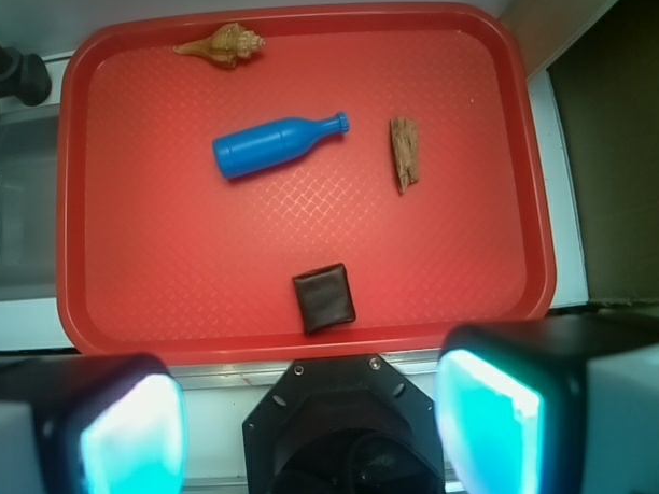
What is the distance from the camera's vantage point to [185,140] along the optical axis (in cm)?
30.9

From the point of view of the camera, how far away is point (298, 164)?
1.026 feet

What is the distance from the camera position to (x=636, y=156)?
0.262 m

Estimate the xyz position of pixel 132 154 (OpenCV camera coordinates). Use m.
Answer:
(-0.175, -0.083, 0.305)

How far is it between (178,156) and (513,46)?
324mm

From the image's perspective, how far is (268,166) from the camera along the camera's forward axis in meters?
0.304

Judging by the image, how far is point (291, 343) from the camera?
283 millimetres

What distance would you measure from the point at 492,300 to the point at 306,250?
0.548ft

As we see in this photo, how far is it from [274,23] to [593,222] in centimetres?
34.2

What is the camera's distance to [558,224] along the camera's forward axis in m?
0.325

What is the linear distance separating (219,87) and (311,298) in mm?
209

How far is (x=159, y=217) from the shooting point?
11.82 inches

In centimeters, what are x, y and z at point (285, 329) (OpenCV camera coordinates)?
(-3.6, 6.9, 29.6)

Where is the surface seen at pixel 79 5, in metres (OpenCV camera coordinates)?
(-0.222, -0.217, 0.282)

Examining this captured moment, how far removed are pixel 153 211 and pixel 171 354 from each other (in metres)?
0.123

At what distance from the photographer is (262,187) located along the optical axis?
1.012 feet

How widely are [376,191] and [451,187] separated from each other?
68 mm

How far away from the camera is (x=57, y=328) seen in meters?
0.291
